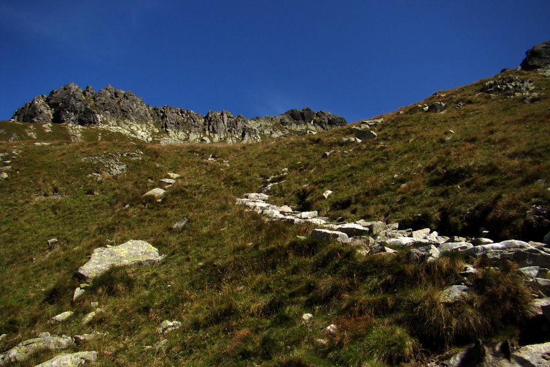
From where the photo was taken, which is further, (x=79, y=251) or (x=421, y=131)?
(x=421, y=131)

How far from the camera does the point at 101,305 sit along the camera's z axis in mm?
8547

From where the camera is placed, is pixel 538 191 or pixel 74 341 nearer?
pixel 74 341

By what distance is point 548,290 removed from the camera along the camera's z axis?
16.5 ft

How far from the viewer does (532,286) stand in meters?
5.19

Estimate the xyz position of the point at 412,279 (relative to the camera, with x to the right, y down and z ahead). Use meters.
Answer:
(3.31, 2.30, 6.54)

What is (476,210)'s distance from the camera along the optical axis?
9891 mm

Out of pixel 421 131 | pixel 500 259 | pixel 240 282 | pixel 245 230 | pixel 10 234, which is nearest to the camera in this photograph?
pixel 500 259

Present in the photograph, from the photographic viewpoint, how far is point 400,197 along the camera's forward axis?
13062 millimetres

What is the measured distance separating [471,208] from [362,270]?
5.81 meters

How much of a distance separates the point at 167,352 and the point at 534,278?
25.9 feet

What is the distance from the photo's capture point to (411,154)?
62.8 ft

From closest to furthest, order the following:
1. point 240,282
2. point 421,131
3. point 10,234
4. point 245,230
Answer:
point 240,282
point 245,230
point 10,234
point 421,131

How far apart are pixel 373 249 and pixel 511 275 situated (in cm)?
330

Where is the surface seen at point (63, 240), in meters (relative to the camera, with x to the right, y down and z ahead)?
(-11.14, 3.02, 14.36)

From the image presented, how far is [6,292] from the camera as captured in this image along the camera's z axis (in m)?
10.2

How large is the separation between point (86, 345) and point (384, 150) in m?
21.4

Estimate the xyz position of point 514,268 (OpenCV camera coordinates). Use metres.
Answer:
(5.02, 1.79, 5.70)

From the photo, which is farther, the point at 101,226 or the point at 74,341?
the point at 101,226

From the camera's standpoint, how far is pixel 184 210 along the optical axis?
57.1ft

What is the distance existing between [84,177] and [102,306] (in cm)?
1787

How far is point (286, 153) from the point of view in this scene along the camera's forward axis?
2941 centimetres

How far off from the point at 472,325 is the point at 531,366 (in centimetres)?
91
